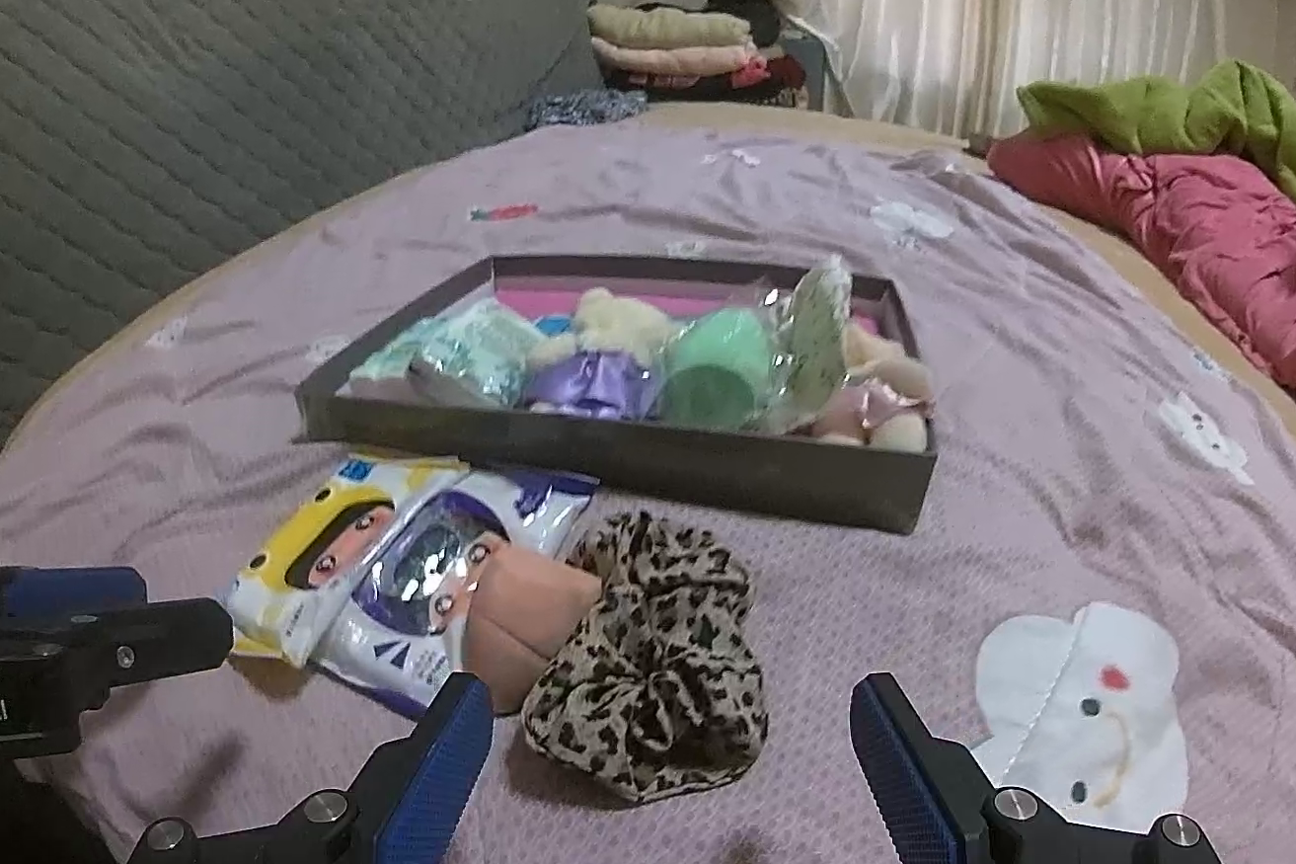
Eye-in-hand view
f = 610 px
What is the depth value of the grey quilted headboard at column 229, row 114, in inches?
19.6
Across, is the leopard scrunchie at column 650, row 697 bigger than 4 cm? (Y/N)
Y
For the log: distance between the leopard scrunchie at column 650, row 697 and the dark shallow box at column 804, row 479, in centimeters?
10.9
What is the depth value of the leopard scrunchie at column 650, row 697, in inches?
6.2
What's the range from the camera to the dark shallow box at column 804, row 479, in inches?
8.9
